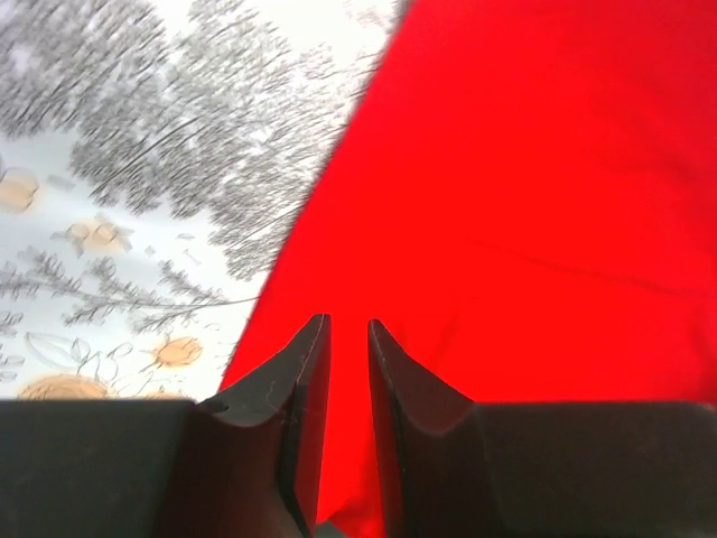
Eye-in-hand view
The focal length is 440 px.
<question>Looking at this photo, would you say the spot at pixel (439, 148) is nearer to the camera than the spot at pixel (571, 174)? (Y/N)</question>
<answer>Y</answer>
